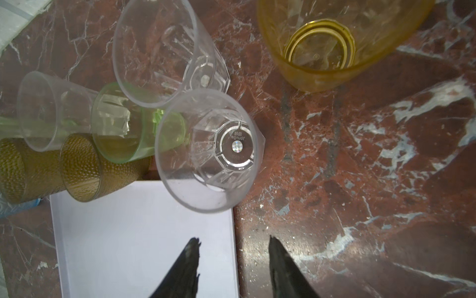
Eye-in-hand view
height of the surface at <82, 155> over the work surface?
6.9 centimetres
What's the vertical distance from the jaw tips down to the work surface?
11.0 centimetres
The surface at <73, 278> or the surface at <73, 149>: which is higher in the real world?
the surface at <73, 149>
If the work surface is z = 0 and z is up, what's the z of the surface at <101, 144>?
7.5 centimetres
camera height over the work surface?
19.6 centimetres
